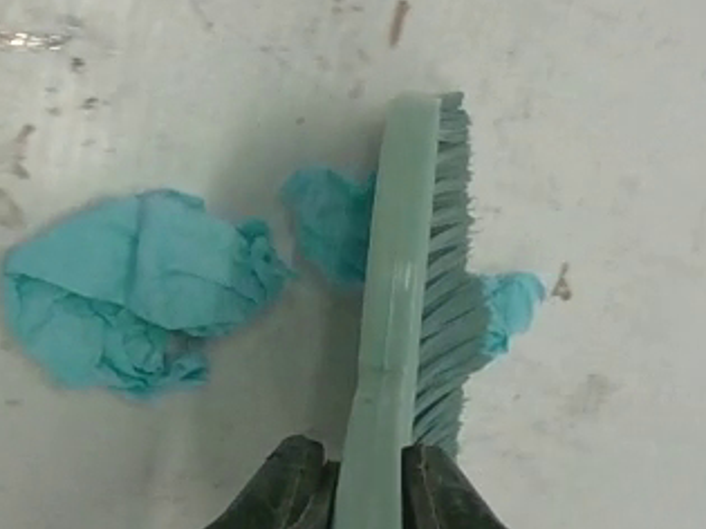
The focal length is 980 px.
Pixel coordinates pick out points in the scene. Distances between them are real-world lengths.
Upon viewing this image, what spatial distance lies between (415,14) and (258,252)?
3.00 inches

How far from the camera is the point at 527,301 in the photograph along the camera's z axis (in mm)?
285

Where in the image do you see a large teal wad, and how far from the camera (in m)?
[137,288], 0.240 m

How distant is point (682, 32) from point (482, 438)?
138 millimetres

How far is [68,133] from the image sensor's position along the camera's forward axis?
0.235 m

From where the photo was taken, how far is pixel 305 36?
0.836 ft

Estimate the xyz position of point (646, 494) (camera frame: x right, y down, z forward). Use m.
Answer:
(0.098, 0.077, 0.316)

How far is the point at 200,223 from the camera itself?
0.804 ft

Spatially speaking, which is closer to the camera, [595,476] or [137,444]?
[137,444]

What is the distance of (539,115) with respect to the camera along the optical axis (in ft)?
0.931

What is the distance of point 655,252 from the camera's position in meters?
0.306

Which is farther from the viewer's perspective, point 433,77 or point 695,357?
point 695,357

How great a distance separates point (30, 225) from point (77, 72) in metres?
0.037

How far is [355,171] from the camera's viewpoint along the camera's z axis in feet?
0.866

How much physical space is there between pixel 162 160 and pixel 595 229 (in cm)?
13.2

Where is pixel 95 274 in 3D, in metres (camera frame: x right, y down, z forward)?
(-0.061, 0.003, 0.233)

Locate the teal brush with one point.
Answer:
[422, 252]

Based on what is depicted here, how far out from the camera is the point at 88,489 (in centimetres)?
24.5
